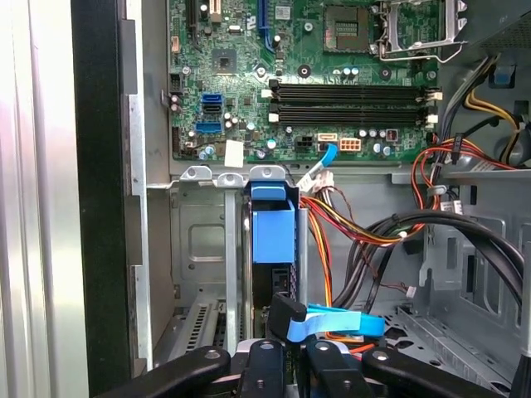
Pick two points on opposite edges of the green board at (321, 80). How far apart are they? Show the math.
Real size ≈ 23.7 cm
Opposite edges: (180, 80), (436, 80)
Size in the image = 436 - 180 = 256 px
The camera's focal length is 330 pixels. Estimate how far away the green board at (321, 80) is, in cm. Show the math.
Distance from the camera = focal length × real size / size in the image = 330 × 23.7 / 256 = 30.6 cm
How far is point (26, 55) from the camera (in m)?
0.302
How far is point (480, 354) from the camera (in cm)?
25.1
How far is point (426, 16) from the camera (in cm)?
30.0
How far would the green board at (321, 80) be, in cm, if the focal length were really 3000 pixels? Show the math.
Distance from the camera = focal length × real size / size in the image = 3000 × 23.7 / 256 = 277.7 cm
